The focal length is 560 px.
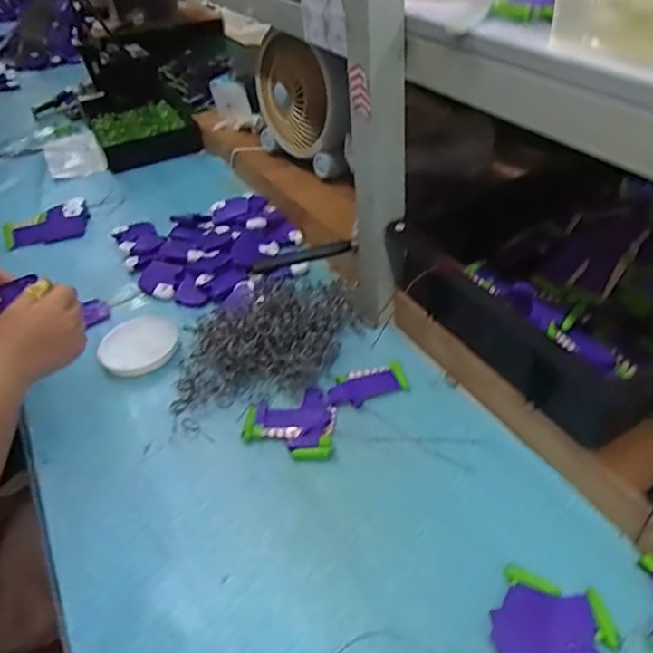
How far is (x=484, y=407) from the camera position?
1.959 ft

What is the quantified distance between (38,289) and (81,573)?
0.290 m

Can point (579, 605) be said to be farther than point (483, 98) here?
No

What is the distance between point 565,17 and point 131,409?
0.564 metres

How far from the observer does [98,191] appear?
107.8cm

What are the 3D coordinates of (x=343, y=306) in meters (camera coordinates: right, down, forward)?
(0.023, -0.026, 0.706)

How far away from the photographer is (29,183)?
1.154 metres

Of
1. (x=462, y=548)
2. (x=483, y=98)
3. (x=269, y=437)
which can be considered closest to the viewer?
(x=462, y=548)

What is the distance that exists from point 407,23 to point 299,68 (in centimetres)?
38.5

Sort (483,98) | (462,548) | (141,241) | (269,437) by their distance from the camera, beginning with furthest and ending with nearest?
(141,241) > (483,98) > (269,437) > (462,548)

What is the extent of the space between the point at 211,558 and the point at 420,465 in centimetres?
20.7

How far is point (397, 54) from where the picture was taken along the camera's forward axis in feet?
1.638

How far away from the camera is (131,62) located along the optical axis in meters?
1.230

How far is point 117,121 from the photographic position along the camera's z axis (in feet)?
4.079

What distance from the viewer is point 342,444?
0.582m

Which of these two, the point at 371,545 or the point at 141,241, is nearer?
the point at 371,545

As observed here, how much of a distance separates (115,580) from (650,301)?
1.837 feet

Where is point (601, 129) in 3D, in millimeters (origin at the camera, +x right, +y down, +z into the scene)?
(361, -259, 691)

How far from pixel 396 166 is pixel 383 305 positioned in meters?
0.182

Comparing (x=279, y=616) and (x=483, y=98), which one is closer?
(x=279, y=616)

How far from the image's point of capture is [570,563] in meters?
0.465

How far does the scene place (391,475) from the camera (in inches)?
21.64

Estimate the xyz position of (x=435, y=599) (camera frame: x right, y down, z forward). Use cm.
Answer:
(8.8, 21.7, 46.0)
